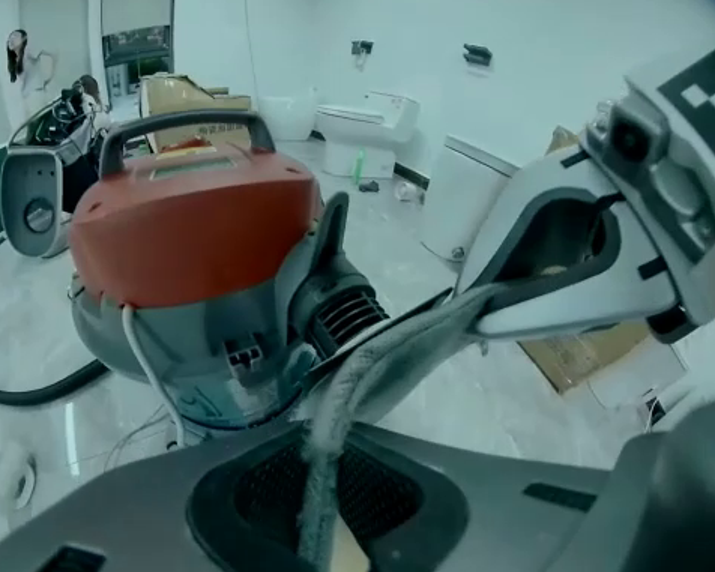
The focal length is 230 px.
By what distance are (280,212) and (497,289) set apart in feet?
0.395

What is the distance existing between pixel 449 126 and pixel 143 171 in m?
1.921

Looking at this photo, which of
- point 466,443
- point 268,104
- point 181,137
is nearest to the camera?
point 466,443

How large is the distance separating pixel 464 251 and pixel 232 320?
1.009 meters

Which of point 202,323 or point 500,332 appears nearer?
point 500,332

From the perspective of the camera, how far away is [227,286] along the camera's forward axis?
12.0 cm

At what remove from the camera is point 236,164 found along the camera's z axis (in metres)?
0.135

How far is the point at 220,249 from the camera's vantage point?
4.23 inches

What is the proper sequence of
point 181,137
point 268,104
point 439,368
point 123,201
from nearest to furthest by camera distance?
1. point 123,201
2. point 439,368
3. point 181,137
4. point 268,104

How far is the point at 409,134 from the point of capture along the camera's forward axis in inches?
60.70

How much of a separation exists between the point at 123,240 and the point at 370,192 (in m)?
1.465

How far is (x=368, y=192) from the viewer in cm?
140.7

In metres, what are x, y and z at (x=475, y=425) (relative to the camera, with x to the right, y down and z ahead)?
(0.307, 0.337, 0.486)

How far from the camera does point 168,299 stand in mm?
101

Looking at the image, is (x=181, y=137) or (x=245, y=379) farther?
(x=181, y=137)

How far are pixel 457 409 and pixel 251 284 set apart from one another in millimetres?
583

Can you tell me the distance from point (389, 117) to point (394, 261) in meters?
1.212

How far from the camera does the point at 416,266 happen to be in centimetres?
91.5

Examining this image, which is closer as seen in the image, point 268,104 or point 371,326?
point 371,326

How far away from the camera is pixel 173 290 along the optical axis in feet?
0.329

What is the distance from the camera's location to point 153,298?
0.316ft

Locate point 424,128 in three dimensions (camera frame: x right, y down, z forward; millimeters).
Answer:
(549, -1227, 1615)

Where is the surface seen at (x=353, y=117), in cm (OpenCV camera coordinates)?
(1.0, -102.6, 124.3)
